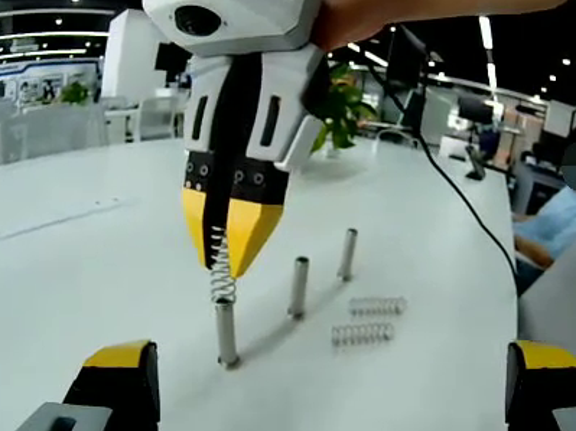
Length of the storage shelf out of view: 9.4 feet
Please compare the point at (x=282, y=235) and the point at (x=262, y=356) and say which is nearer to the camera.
point at (x=262, y=356)
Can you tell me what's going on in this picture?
A gripper with yellow fingertips holds a coiled spring over a metal peg on a white table, with two more pegs and two loose springs nearby.
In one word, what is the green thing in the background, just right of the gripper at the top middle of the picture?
Plant
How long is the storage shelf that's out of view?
9.4 feet
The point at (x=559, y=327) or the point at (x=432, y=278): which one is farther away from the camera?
point at (x=432, y=278)
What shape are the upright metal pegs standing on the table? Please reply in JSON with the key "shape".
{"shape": "cylinder"}
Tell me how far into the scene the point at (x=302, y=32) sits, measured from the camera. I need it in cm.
13
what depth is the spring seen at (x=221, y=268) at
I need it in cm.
17
